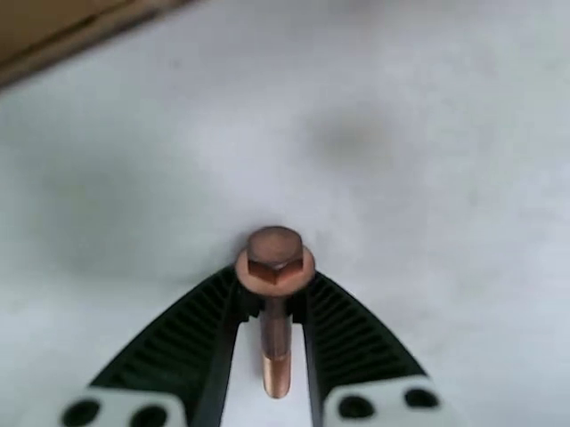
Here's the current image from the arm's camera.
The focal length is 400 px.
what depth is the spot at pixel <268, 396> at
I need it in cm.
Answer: 16.7 cm.
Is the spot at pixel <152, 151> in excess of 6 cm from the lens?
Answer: Yes.
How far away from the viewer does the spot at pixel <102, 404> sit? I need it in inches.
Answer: 2.9 in.
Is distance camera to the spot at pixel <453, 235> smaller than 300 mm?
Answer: Yes.
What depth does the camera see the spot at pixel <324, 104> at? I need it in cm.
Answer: 9.8 cm.
